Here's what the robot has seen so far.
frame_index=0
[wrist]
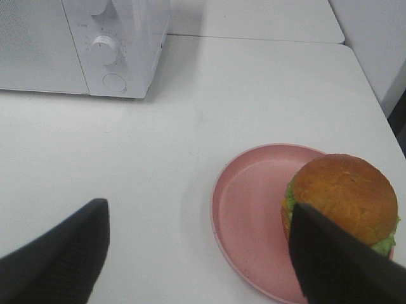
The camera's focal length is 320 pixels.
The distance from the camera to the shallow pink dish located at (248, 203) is 40 cm.
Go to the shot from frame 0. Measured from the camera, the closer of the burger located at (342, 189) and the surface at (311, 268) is the surface at (311, 268).
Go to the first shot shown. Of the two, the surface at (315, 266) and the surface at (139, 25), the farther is the surface at (139, 25).
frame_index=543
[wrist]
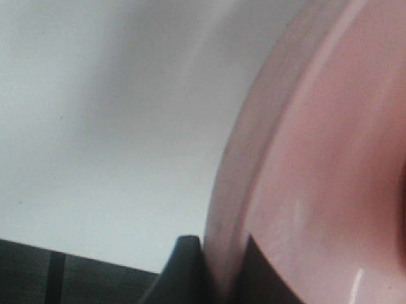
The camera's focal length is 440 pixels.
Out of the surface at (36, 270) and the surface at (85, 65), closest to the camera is the surface at (85, 65).
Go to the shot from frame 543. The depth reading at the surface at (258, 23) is 18 cm.
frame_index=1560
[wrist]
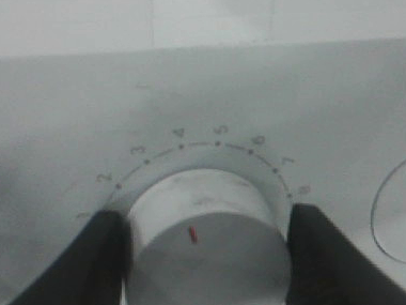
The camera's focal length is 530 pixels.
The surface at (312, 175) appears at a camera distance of 13 cm.
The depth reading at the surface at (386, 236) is 14 cm.
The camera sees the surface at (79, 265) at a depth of 9 cm.
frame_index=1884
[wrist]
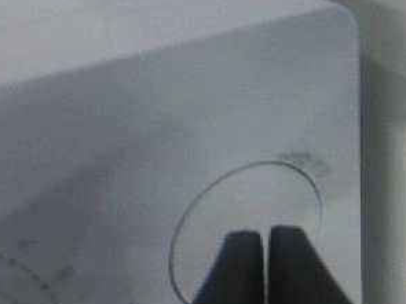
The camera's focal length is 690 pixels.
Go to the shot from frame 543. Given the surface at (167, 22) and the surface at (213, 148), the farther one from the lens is the surface at (213, 148).
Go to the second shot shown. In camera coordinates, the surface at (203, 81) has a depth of 18 cm.
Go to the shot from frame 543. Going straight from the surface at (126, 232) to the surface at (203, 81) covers 8 cm.
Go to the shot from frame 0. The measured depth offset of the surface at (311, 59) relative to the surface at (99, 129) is 15 cm.
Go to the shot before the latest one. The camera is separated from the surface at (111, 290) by 10 cm.
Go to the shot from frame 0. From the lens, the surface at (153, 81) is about 57 cm away.
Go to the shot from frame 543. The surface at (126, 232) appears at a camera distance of 20 cm.
